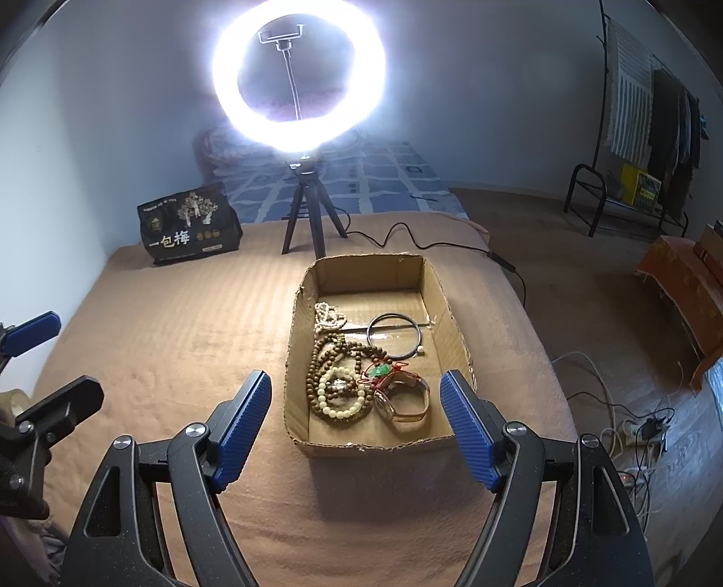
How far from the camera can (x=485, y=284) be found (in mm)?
437

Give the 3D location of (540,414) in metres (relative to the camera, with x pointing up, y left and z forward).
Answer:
(-0.138, -0.222, 0.261)

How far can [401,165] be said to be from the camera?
1.01 metres

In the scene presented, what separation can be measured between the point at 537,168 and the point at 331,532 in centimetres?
210.9

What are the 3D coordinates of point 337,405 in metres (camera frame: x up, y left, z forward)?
(-0.114, 0.020, 0.286)

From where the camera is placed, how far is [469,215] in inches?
52.89

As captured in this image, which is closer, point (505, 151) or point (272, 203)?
point (272, 203)

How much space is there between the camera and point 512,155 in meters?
1.43

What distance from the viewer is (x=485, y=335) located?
13.97 inches

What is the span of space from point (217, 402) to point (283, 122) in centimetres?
40.4

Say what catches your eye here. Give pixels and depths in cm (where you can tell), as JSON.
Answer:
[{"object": "white pearl strand", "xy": [327, 316]}, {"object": "shallow cardboard box", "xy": [447, 311], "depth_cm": 31.2}, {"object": "watch", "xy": [406, 399], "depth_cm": 28.7}, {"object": "cream bead bracelet", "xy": [327, 398]}, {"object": "black printed bag", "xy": [190, 230], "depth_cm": 50.8}, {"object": "small tripod", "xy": [315, 214], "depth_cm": 44.0}]

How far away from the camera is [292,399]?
247 mm

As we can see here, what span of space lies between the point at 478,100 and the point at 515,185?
64.3 cm

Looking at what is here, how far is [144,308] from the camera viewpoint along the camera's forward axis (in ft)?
1.41

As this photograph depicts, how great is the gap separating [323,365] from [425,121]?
159.9 cm

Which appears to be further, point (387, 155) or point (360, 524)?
point (387, 155)

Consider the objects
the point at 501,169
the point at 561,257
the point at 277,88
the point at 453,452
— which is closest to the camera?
the point at 453,452

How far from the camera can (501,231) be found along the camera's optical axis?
1.22 m
